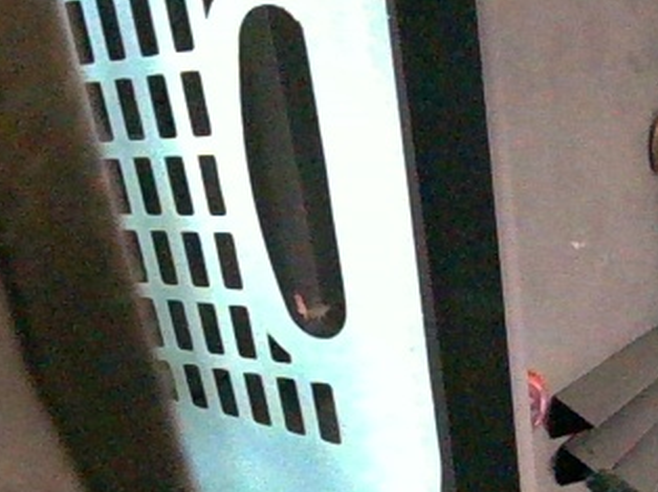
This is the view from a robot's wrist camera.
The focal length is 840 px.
### Tell me whether the spot at pixel [275, 285] is closer to the camera than the spot at pixel [554, 419]. Answer in JSON.
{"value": true}

### In this image, which is closer: the spot at pixel [378, 183] or the spot at pixel [296, 405]? Answer in JSON.
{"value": "spot at pixel [378, 183]"}

### what depth is the spot at pixel [424, 363] at
(in cm) Answer in JSON.
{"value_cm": 27.4}

### Range to the spot at pixel [317, 181] in cm? Answer in JSON.
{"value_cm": 26.7}

### Between the spot at pixel [424, 363] and the spot at pixel [317, 181], how far is it in cm? Answer in JSON.
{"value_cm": 6.9}

### From where this photo was taken, how far away is the spot at pixel [154, 40] in cm? Answer in JSON.
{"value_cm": 26.9}

### How far off is the spot at pixel [275, 285] from the spot at pixel [554, 419] in cm? Answer in JSON.
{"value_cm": 63.7}

